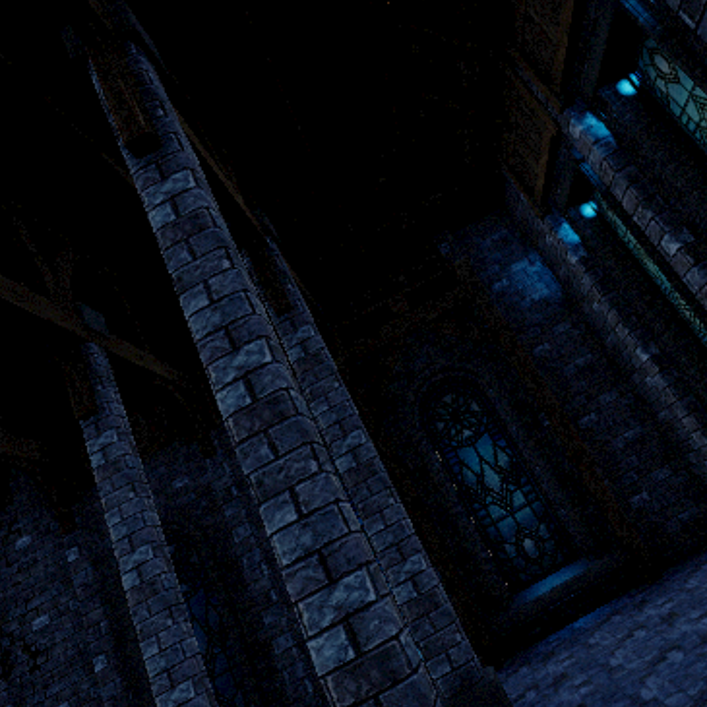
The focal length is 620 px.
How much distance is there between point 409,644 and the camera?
3.91m

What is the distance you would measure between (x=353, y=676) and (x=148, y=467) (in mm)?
9746

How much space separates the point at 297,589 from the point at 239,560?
830cm

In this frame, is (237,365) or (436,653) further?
(436,653)

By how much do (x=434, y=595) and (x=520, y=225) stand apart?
762cm

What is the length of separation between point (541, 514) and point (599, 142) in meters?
6.70

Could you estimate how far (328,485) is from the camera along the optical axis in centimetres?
407

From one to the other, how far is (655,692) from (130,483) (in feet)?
21.1

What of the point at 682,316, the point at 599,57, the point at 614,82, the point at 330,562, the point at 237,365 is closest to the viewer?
the point at 330,562

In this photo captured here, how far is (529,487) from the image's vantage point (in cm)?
1149

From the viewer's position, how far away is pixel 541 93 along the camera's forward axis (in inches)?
316

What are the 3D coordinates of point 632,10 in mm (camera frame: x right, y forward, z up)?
(2735, 5617, 3370)

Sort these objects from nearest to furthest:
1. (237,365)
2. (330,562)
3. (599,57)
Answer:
(330,562) < (237,365) < (599,57)

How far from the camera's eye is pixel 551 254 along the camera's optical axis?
11.5 metres

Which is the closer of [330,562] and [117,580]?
[330,562]

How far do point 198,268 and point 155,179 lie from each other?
0.94 meters

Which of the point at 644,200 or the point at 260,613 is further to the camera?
the point at 260,613

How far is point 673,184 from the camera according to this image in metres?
6.81

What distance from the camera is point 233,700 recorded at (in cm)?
1160

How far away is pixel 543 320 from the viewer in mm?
11792

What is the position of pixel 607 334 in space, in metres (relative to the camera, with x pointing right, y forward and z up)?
(4.52, 10.90, 0.40)

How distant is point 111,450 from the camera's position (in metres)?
8.76

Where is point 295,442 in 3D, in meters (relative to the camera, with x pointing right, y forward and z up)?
(-0.37, 4.14, -0.55)
